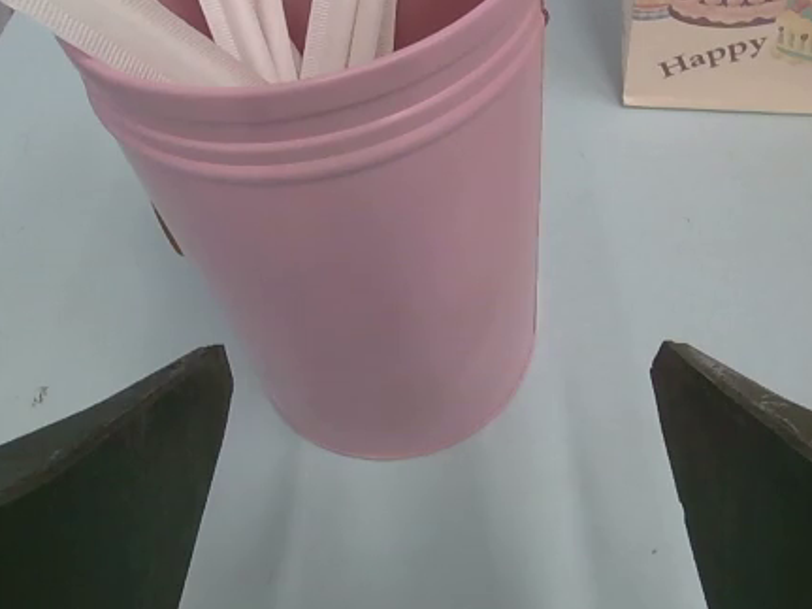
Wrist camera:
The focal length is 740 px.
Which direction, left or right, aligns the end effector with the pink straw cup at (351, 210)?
Easy: left.
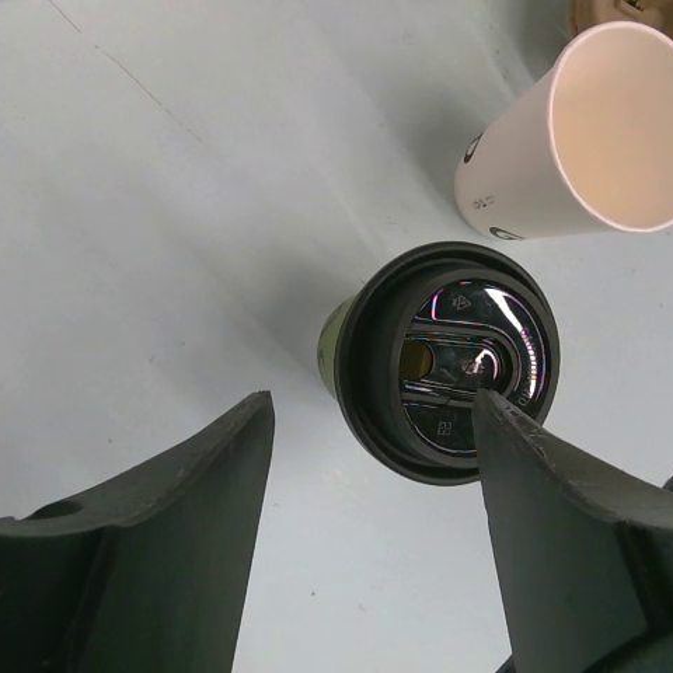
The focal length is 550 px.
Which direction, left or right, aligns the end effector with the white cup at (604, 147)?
Easy: right.
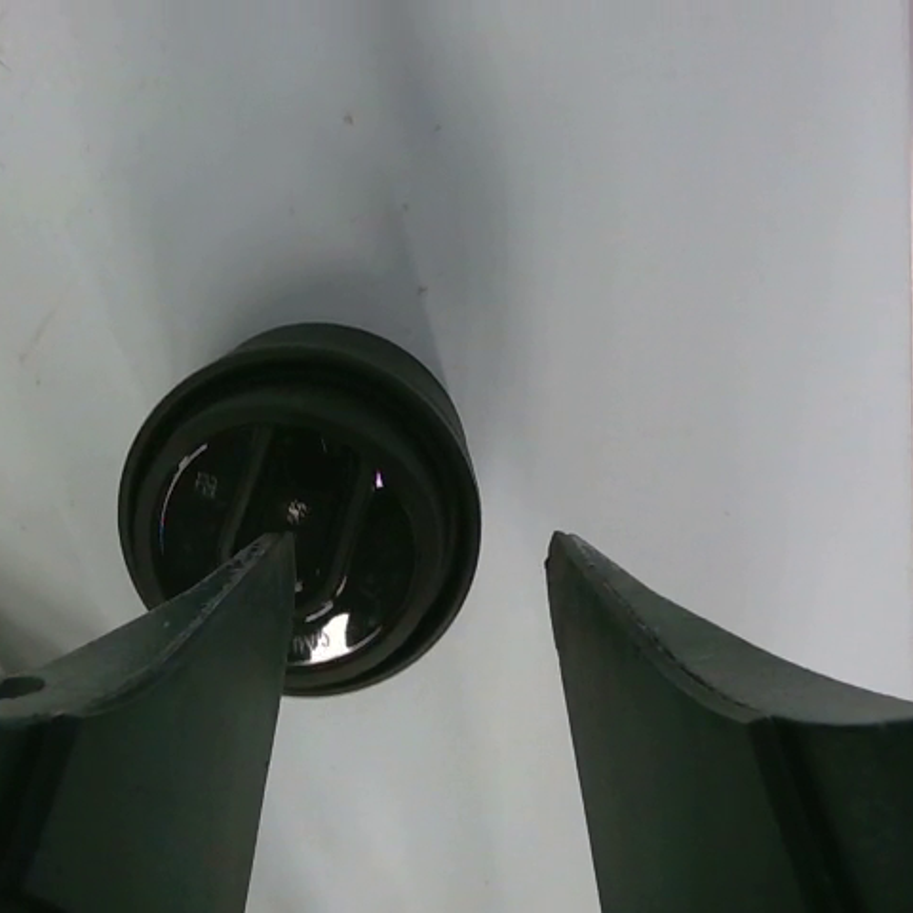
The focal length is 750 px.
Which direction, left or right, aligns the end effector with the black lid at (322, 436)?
Easy: left.
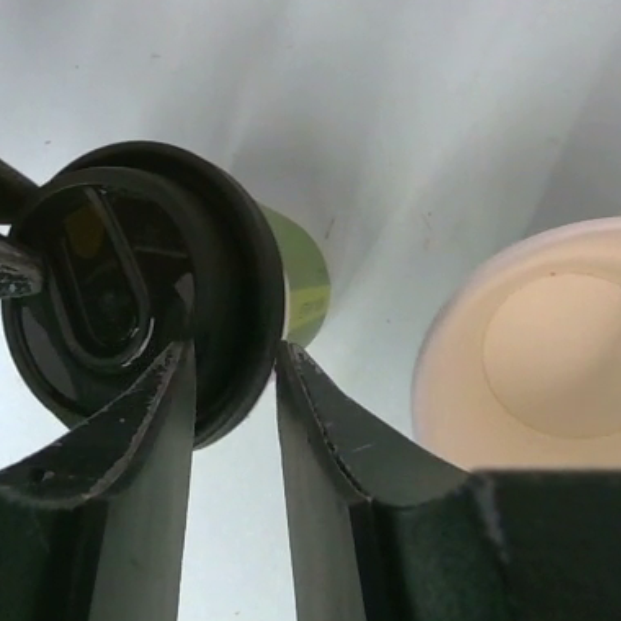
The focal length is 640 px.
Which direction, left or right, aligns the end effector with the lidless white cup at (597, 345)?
Easy: right.
